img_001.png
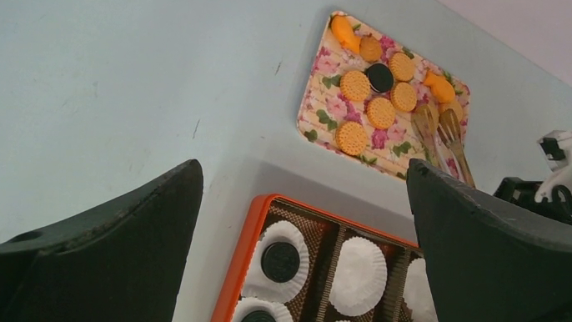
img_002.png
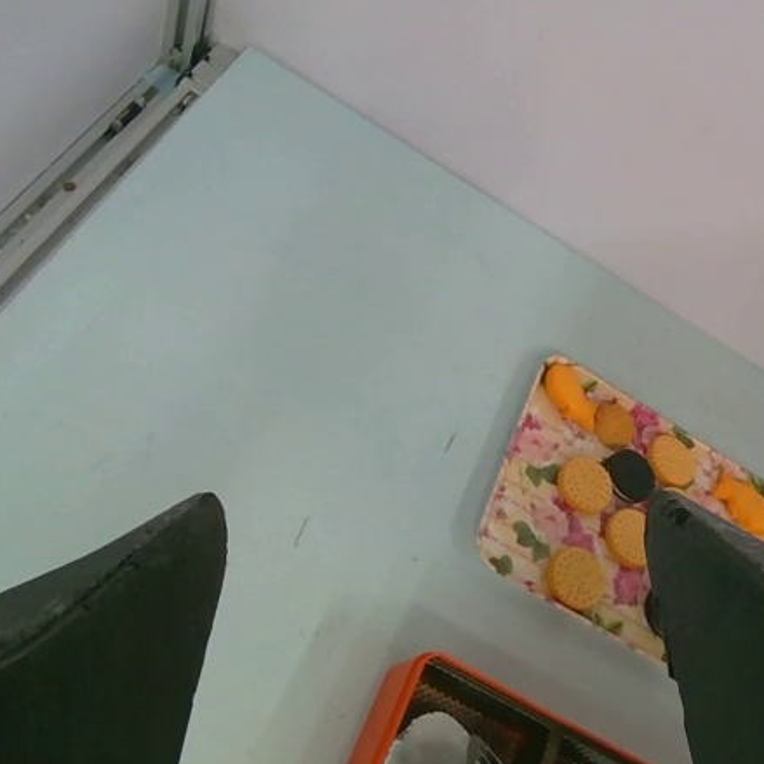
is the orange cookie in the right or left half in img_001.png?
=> right
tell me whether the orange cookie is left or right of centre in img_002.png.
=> right
